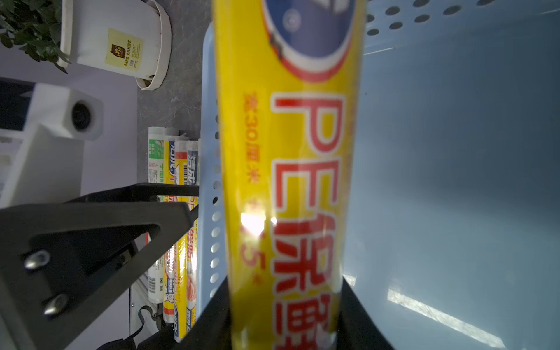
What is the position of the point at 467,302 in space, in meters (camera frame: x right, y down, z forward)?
(0.124, 0.081, 0.130)

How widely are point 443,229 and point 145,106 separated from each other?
0.564 m

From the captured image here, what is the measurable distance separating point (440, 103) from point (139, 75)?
496 mm

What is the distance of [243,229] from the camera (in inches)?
2.15

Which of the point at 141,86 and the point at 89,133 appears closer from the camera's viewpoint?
the point at 89,133

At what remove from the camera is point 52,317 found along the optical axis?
86 millimetres

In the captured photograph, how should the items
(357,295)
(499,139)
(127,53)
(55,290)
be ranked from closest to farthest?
(55,290) < (499,139) < (357,295) < (127,53)

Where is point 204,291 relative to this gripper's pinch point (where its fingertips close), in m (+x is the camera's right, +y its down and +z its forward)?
(-0.077, 0.056, 0.093)

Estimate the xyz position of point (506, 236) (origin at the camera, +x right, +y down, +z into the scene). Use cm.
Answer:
(13.7, 3.7, 11.8)

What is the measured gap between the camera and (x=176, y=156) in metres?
0.292

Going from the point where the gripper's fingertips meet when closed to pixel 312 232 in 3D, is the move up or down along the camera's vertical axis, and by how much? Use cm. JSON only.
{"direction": "up", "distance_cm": 3.6}

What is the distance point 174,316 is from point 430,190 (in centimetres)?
40.4

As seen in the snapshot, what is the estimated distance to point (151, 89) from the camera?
0.420m

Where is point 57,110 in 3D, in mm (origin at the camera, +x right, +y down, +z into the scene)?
(-131, -34, 115)

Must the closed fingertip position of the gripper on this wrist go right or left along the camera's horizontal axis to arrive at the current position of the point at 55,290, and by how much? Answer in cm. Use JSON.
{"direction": "left", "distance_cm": 10.6}

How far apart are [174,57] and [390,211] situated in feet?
1.375

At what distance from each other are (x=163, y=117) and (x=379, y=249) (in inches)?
17.07

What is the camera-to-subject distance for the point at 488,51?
0.118 metres

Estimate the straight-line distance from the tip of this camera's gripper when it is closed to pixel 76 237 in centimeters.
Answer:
10.7

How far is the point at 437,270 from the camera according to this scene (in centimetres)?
13.9

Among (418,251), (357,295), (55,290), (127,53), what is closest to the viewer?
(55,290)

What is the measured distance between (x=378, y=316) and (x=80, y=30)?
512 mm

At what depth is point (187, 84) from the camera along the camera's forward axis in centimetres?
34.1

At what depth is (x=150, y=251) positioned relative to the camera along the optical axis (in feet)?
0.343

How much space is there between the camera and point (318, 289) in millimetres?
56

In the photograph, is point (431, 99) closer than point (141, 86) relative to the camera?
Yes

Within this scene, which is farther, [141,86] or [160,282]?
[141,86]
